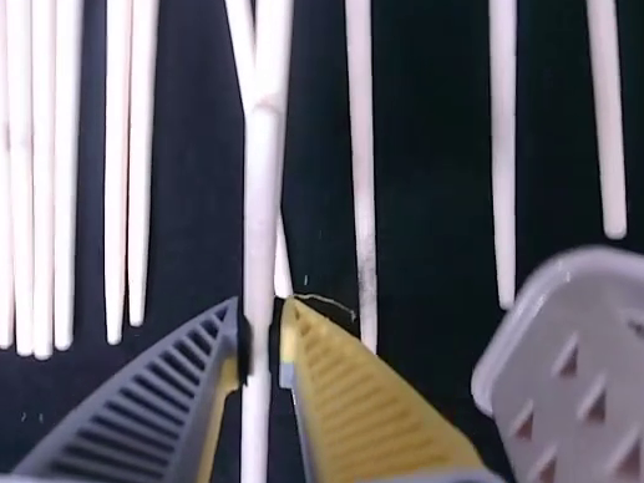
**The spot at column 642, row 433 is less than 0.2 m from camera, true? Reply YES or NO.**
YES

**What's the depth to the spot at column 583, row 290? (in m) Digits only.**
0.168

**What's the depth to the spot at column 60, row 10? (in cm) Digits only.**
12.1

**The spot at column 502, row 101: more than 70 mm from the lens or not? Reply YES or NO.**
YES

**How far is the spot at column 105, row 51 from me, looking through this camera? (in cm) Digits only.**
13.0

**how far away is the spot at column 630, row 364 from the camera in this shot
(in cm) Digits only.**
14.2

